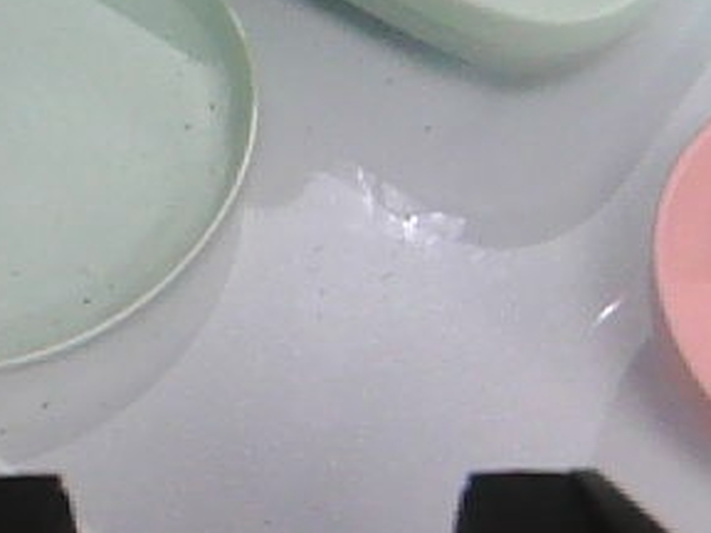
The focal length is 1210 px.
Q1. Measure pixel (564, 294) to pixel (174, 391), straight line. (in millimeters) Reply in plain English.
A1. Straight-line distance, pixel (564, 294) to pixel (174, 391): 123 mm.

Q2. Measure pixel (75, 196) to pixel (198, 297), straight line. (in millimeters) Reply in plain English.
A2. Straight-line distance, pixel (75, 196) to pixel (198, 297): 53 mm.

Q3. Measure pixel (198, 497) to pixel (132, 149), straight line. (in millimeters) Reply in plain English.
A3. Straight-line distance, pixel (198, 497) to pixel (132, 149): 117 mm.

Q4. camera to pixel (75, 196) distance pls
(in millimeters) Reply in plain English.
A4. The depth of pixel (75, 196) is 381 mm.

Q5. Quick one: depth of pixel (453, 198)? (in millimeters) Reply in plain English.
A5. The camera sees pixel (453, 198) at a depth of 396 mm.

Q6. Depth to pixel (174, 391), please. (in millimeters) Reply in plain English.
A6. The range from the camera to pixel (174, 391) is 357 mm.

